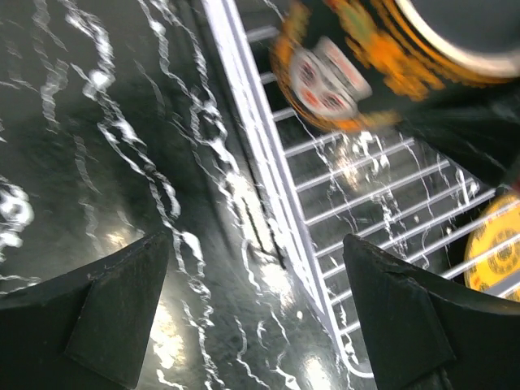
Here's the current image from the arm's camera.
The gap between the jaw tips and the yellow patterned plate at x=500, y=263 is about 36.1 cm.
